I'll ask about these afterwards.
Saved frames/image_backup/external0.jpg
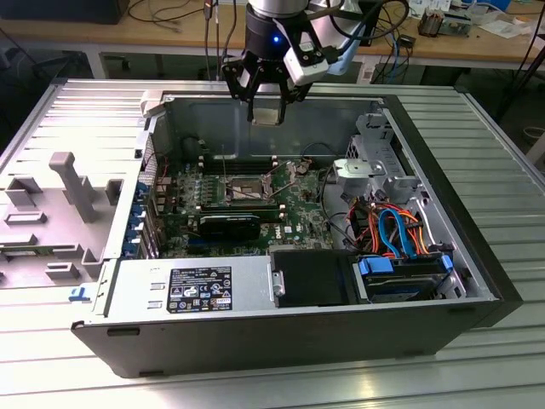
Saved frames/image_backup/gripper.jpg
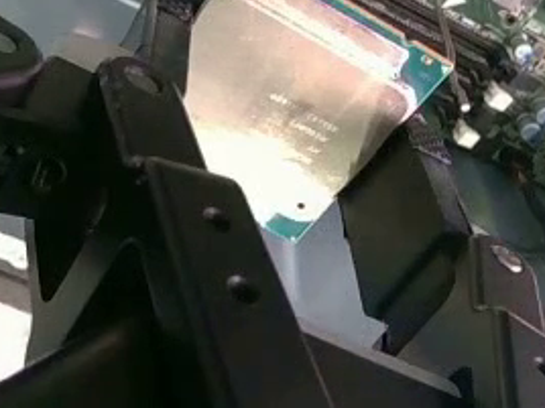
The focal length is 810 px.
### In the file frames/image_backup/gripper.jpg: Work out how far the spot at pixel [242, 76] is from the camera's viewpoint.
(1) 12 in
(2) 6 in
(2) 6 in

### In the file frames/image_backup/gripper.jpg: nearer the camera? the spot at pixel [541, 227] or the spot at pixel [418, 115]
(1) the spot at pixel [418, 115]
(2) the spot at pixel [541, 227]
(1) the spot at pixel [418, 115]

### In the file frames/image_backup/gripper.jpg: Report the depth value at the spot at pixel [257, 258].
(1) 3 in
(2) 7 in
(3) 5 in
(1) 3 in

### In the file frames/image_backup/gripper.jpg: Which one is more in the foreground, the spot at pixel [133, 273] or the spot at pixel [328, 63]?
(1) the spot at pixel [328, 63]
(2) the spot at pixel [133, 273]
(2) the spot at pixel [133, 273]

